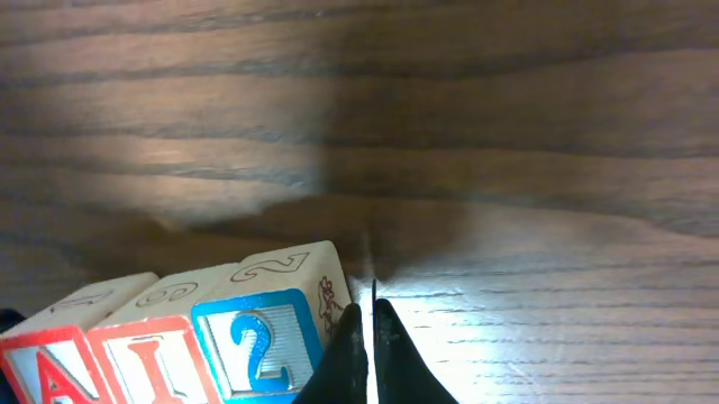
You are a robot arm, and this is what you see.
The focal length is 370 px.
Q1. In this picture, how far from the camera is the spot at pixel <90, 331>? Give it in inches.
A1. Roughly 3.5 in

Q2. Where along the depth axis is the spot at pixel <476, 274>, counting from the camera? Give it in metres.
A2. Roughly 0.103 m

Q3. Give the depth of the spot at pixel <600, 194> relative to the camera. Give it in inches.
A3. Roughly 3.7 in

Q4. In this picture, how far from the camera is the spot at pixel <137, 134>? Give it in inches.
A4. Roughly 4.3 in

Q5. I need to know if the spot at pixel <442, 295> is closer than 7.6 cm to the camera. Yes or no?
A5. No

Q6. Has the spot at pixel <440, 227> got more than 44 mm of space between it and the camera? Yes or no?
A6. Yes

